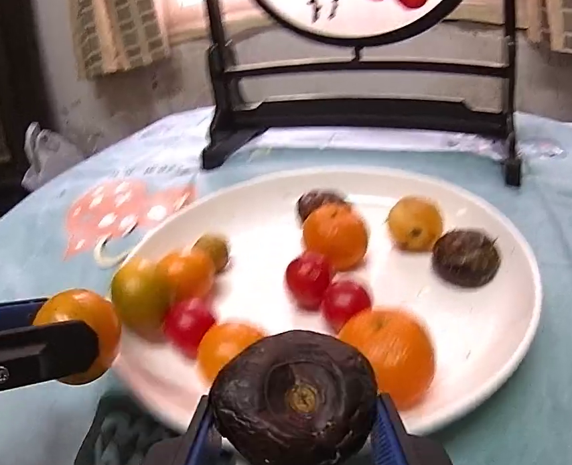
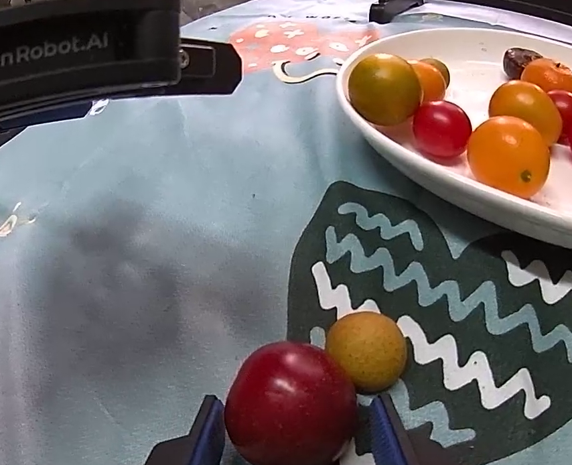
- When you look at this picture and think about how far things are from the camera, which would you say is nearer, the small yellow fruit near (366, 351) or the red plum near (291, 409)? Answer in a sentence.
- Of the small yellow fruit near (366, 351) and the red plum near (291, 409), the shallower in depth is the red plum.
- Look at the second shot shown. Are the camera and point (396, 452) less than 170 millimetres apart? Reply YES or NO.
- YES.
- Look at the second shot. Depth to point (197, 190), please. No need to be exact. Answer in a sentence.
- From where the picture was taken, point (197, 190) is about 228 millimetres away.
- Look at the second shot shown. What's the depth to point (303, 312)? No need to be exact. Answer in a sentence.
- From the look of it, point (303, 312) is 157 millimetres from the camera.
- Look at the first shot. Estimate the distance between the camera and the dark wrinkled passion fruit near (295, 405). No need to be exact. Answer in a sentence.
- The z-distance from the camera to the dark wrinkled passion fruit near (295, 405) is 101 millimetres.
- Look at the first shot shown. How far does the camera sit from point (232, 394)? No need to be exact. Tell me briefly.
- The distance from the camera to point (232, 394) is 104 millimetres.
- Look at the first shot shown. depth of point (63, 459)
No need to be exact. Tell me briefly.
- The z-distance from the camera to point (63, 459) is 171 millimetres.
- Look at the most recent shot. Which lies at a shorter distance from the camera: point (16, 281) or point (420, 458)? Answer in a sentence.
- Of the two, point (16, 281) and point (420, 458), the one nearest the camera is point (420, 458).
